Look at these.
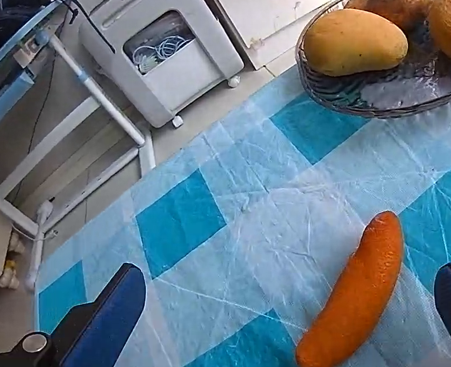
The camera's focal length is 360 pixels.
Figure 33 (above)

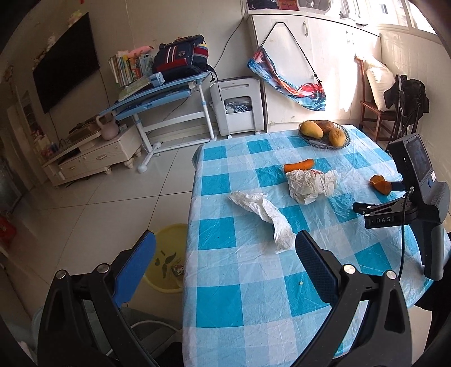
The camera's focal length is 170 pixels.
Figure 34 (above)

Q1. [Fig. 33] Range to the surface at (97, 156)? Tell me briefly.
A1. Depth: 140.7 centimetres.

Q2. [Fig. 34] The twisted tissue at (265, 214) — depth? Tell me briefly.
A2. Estimated at 24.5 centimetres.

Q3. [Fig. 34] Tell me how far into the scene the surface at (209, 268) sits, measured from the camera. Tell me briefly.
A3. Estimated at 21.5 centimetres.

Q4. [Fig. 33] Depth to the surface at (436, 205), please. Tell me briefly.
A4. It's 13.7 centimetres away.

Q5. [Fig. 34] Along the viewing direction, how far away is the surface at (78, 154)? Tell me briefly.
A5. That's 129.0 centimetres.

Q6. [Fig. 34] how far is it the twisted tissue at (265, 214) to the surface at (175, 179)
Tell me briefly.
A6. Close to 96.0 centimetres.

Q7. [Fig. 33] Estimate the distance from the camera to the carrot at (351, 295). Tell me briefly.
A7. I'd say 12.1 centimetres.

